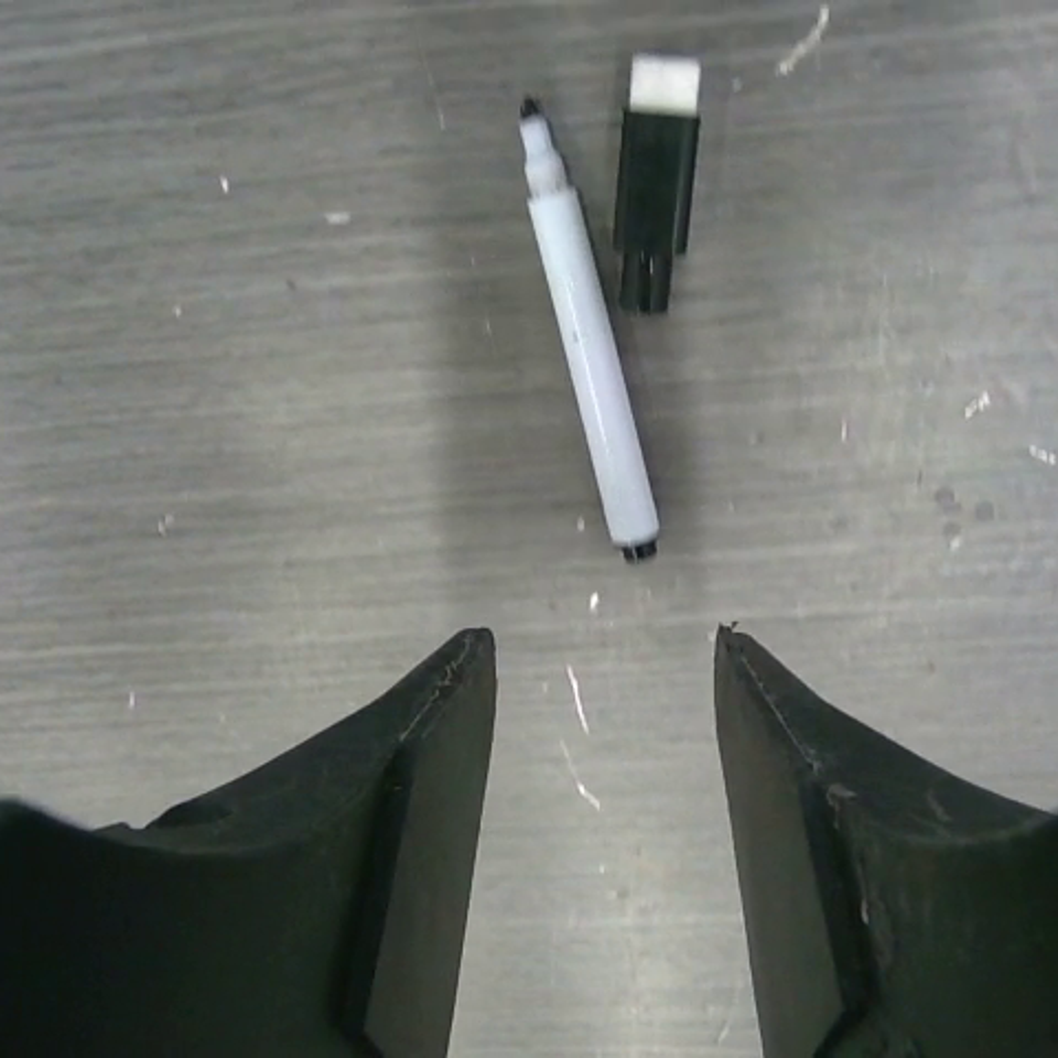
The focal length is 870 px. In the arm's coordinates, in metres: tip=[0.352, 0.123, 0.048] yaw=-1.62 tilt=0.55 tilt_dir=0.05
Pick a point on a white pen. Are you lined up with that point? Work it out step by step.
White pen: at (560, 230)
Going straight down, the gripper lands at: (609, 568)
Offset right in the picture ≈ -0.008 m
Offset up in the picture ≈ 0.067 m
Picture right, in the arm's axes = (cos(yaw), sin(yaw)) = (cos(-1.62), sin(-1.62)) = (-0.049, -0.999)
Picture up, in the arm's axes = (-sin(yaw), cos(yaw)) = (0.999, -0.049)
Move = offset right × picture right + offset up × picture up = -0.008 × (-0.049, -0.999) + 0.067 × (0.999, -0.049) = (0.067, 0.005) m
Goal = tip + move = (0.352, 0.123) + (0.067, 0.005) = (0.419, 0.128) m
Length of the move = √(0.067² + 0.005²) = 0.067 m
Lined up (within 0.02 m)? 0.067 ≥ 0.02, so no
